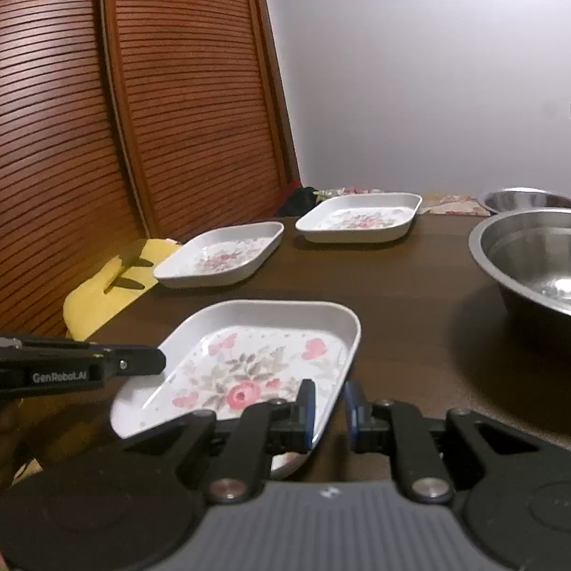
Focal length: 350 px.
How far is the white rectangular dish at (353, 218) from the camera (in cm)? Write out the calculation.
Real span ≈ 14.6 cm
Edge pixels: (299, 219), (413, 217)
Apparent span = √((413 - 299)² + (219 - 217)²) = 114 px
Distance from the camera = focal length × real span / apparent span = 350 × 14.6 / 114 = 44.8 cm
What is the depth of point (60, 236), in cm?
60.8
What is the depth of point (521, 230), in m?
0.240
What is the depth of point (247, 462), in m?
0.066
